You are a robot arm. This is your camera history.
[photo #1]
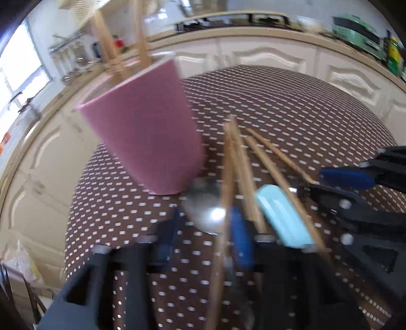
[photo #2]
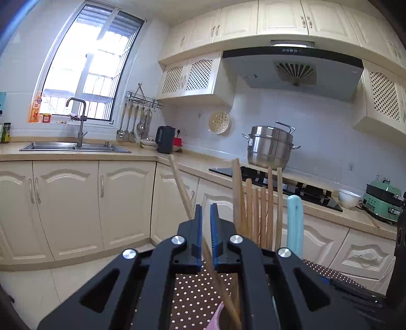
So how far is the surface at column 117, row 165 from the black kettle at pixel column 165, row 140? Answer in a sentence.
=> They're about 51.9 cm apart.
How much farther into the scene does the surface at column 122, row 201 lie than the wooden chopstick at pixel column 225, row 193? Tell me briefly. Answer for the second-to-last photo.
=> 2.4 cm.
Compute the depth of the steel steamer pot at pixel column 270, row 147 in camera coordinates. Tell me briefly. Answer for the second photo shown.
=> Roughly 82.8 cm.
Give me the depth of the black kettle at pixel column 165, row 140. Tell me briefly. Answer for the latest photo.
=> 127.7 cm.
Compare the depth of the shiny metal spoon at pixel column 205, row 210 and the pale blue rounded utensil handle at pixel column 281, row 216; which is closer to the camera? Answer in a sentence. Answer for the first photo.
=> That would be the pale blue rounded utensil handle.
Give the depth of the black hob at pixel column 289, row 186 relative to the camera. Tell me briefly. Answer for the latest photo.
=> 73.5 cm or so.
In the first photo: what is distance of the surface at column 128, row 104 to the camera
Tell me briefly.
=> 7.3 cm, roughly.
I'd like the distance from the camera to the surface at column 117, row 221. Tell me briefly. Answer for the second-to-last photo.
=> Depth: 14.2 cm.
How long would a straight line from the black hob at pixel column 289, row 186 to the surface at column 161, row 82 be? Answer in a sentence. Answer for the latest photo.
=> That's roughly 158.9 cm.
